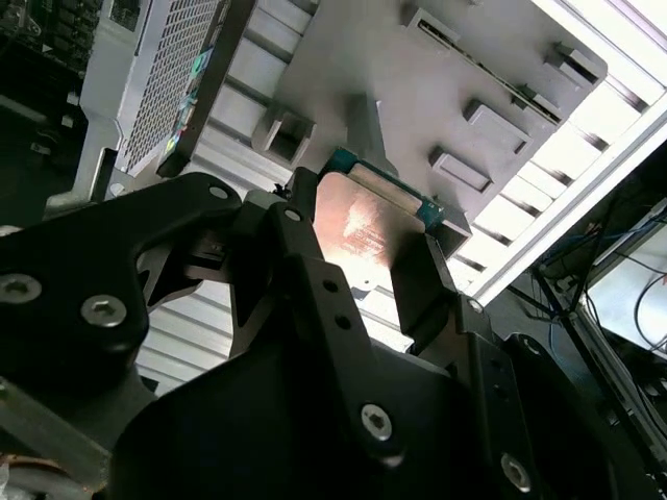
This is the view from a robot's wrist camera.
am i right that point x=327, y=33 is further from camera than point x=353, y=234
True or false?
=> true
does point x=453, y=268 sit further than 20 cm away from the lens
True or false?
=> true
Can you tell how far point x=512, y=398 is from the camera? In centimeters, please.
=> 8.4 cm
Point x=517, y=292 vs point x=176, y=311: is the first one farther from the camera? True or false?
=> true
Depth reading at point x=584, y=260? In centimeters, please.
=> 133.8 cm
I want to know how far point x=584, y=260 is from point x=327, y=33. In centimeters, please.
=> 133.4 cm
